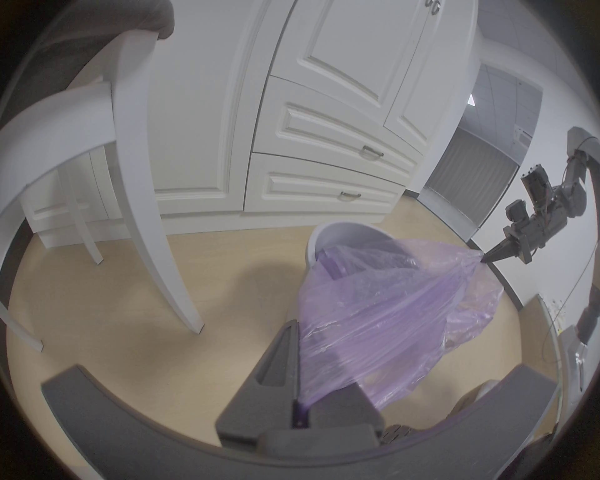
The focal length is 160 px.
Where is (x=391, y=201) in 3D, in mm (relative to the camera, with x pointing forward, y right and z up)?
(771, 484, 204)

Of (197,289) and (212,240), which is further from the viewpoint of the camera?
(212,240)

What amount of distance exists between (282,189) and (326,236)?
27.5cm

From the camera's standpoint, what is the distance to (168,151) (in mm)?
263

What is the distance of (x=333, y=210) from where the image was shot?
0.634 metres

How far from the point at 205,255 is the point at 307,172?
0.379 m

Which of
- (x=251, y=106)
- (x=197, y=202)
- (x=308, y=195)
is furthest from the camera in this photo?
(x=308, y=195)

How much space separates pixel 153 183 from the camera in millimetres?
291

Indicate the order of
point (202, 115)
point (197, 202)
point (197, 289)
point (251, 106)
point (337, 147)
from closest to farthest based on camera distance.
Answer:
point (202, 115) → point (251, 106) → point (197, 289) → point (197, 202) → point (337, 147)

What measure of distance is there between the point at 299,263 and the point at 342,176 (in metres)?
0.327

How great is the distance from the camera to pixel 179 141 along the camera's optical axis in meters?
0.263

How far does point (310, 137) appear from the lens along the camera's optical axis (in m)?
0.381

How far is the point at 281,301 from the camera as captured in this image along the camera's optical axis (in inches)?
15.28

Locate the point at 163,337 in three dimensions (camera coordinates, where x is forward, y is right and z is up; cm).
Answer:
(23.3, -27.3, -19.6)

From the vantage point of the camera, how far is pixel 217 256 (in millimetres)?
422

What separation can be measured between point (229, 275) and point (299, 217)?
0.325 meters

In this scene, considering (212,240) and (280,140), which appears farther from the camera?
(212,240)

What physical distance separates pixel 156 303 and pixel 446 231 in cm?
230.6

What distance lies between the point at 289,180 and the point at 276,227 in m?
0.186

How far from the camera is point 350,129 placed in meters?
0.402

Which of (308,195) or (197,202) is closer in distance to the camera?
(197,202)

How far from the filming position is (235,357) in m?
0.261

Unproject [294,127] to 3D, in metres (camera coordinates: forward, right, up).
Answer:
(0.349, -0.013, 0.277)
